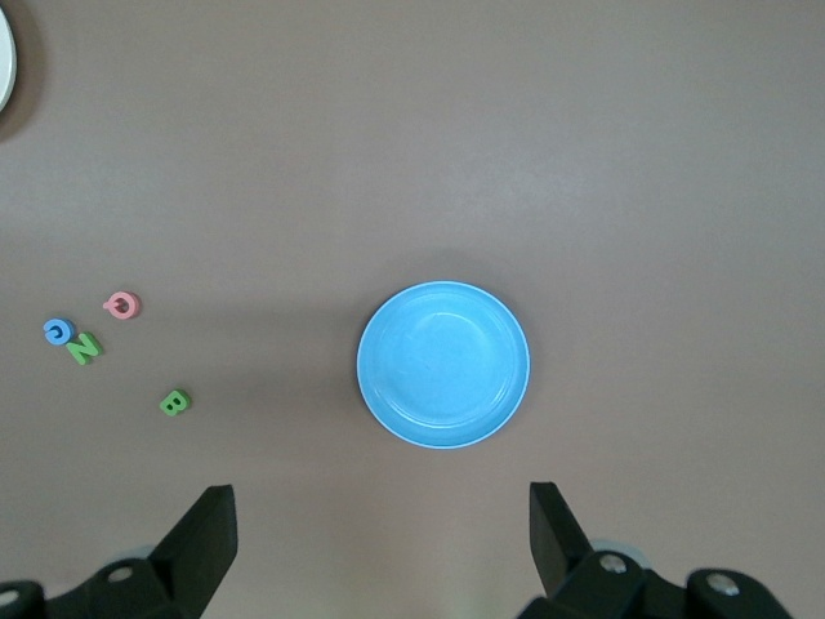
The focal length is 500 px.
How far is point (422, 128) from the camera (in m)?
0.56
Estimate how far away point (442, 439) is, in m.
0.59
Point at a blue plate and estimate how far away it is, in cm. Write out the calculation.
Pixel: (442, 351)
Endpoints: (357, 364), (529, 364)
Size in pixels = 529 − 357 = 172 px
True size ≈ 19.7 cm
Distance from the camera = focal length × true size / size in pixels = 500 × 19.7 / 172 = 57.3 cm
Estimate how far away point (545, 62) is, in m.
0.54
